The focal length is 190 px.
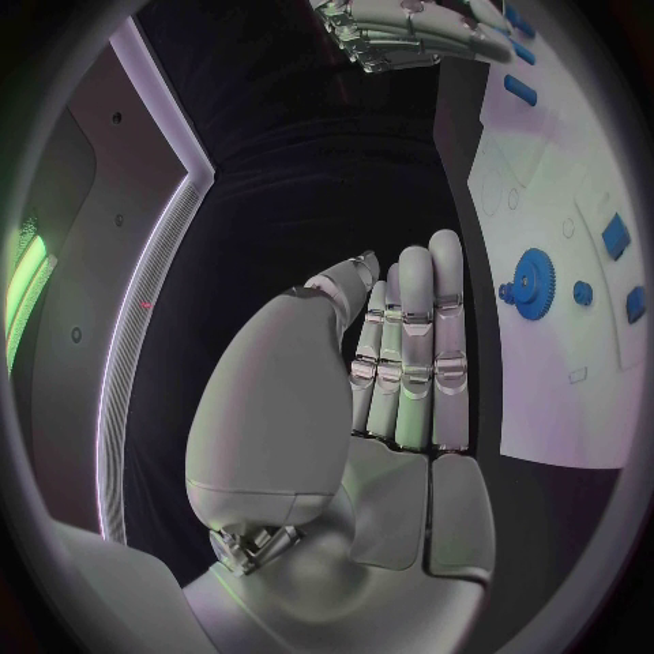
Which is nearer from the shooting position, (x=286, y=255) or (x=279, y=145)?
(x=286, y=255)

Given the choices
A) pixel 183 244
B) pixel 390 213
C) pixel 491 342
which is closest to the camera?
pixel 491 342

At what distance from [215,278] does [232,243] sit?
18.4 cm

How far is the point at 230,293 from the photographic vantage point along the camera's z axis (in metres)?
0.796

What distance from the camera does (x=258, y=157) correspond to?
1126 millimetres

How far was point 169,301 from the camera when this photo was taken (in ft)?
2.986

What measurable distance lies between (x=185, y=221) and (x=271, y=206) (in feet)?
2.656

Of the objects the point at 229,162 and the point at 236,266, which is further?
the point at 229,162

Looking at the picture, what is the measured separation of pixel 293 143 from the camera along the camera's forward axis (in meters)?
1.042

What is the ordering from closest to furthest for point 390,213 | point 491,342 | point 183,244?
point 491,342 < point 390,213 < point 183,244

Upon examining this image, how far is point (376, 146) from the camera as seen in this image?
0.865 metres

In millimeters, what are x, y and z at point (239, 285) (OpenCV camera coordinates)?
(-419, -159, 796)

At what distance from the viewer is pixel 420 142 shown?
80.9cm

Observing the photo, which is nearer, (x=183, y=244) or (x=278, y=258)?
(x=278, y=258)

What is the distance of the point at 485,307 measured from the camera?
231 mm

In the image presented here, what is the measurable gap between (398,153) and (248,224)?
35.68 inches

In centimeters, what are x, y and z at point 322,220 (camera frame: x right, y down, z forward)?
(-2.9, -39.7, 79.2)

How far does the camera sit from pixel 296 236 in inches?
31.32

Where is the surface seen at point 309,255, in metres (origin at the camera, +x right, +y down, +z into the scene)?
(-0.078, -0.244, 0.748)

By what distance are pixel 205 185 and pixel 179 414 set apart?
1.443 m

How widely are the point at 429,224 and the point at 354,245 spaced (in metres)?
0.335

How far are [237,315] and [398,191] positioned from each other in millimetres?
874

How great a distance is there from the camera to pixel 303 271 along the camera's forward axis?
0.732m
